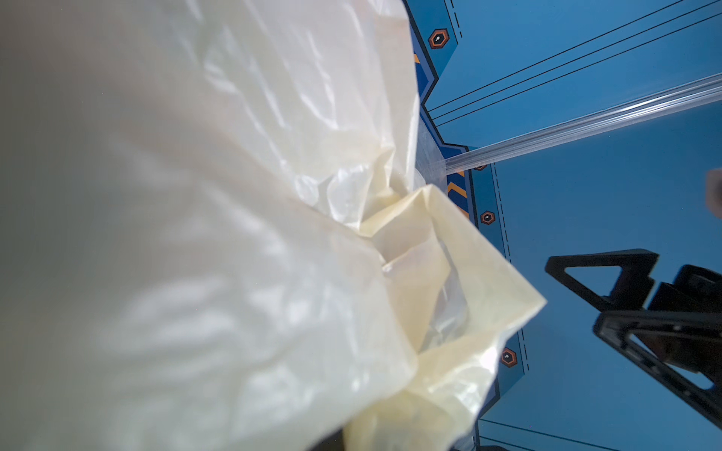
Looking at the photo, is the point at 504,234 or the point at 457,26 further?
the point at 504,234

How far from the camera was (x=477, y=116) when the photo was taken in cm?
78.1

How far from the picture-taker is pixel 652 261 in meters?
0.223

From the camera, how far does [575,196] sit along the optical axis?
2.397ft

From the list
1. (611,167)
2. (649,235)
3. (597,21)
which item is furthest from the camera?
(611,167)

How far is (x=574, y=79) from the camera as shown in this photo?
65.2 centimetres

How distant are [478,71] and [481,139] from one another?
10.48 inches

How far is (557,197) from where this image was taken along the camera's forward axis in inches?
29.75

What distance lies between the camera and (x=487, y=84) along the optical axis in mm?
682

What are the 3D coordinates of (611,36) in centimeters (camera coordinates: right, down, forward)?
(57.1, -38.1, 55.7)

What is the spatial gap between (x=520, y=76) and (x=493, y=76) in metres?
0.067

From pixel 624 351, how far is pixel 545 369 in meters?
0.648

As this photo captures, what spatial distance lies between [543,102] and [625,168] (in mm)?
269

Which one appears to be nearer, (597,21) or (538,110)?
(597,21)

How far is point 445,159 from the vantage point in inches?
38.24

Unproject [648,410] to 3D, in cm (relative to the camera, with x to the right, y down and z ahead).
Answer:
(62.9, 37.4, 53.8)

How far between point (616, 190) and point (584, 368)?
0.442 meters

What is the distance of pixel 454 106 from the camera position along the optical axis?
75.2 centimetres

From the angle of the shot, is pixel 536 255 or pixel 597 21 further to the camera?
pixel 536 255

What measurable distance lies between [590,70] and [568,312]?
0.574 m

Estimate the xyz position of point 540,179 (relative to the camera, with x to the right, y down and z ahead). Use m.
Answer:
(0.594, -0.125, 0.798)

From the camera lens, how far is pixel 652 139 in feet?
2.204

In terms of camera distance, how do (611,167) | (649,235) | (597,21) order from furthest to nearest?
1. (611,167)
2. (649,235)
3. (597,21)
